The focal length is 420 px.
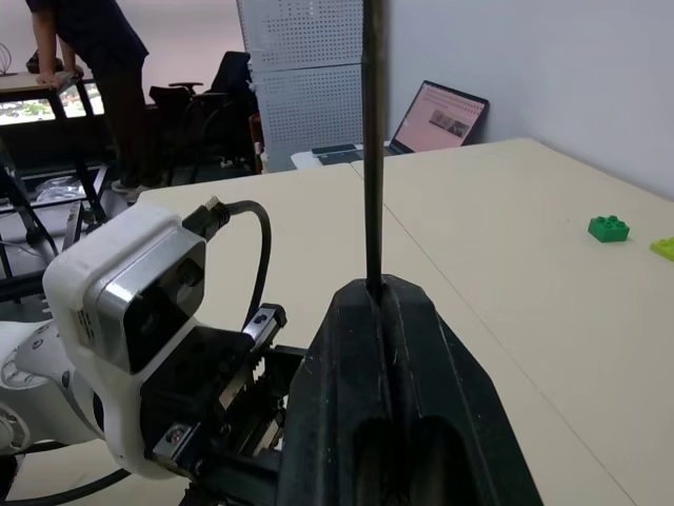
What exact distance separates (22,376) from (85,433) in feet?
0.140

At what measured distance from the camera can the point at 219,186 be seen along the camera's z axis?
74.0 centimetres

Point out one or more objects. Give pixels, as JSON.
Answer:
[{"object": "person", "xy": [90, 47]}]

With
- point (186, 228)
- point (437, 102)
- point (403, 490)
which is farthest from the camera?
point (437, 102)

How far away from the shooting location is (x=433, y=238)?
1.772 ft

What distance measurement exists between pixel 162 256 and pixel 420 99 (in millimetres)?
1187

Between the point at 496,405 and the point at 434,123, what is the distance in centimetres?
113.8

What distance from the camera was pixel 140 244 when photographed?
13.9 centimetres

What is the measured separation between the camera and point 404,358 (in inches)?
2.62

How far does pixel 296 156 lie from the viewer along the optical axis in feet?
4.047

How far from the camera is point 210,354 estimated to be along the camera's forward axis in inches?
6.61

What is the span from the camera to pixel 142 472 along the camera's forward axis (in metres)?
0.169

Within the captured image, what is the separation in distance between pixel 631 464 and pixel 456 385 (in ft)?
0.997

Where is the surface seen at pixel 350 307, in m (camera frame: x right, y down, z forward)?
(0.003, 0.010, 0.077)

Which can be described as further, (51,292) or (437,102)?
(437,102)

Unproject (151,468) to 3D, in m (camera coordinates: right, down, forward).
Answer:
(-0.074, 0.089, 0.169)

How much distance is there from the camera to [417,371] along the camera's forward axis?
6.4cm

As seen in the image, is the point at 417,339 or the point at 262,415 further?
the point at 262,415
